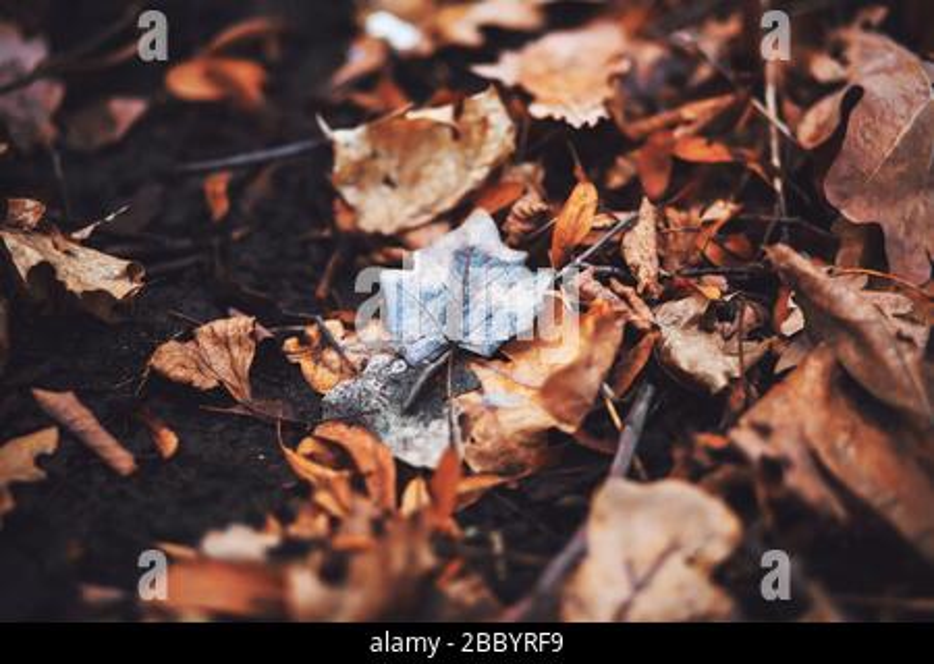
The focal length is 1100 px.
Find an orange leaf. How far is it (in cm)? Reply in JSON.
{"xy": [573, 220], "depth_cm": 39.2}
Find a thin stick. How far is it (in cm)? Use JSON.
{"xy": [580, 536], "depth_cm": 32.1}
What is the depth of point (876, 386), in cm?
33.1
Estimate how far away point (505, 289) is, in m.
0.379
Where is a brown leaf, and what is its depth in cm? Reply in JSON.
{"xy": [420, 162], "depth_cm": 42.9}
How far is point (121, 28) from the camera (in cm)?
49.0
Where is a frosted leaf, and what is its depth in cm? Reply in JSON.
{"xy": [461, 293], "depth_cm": 38.3}
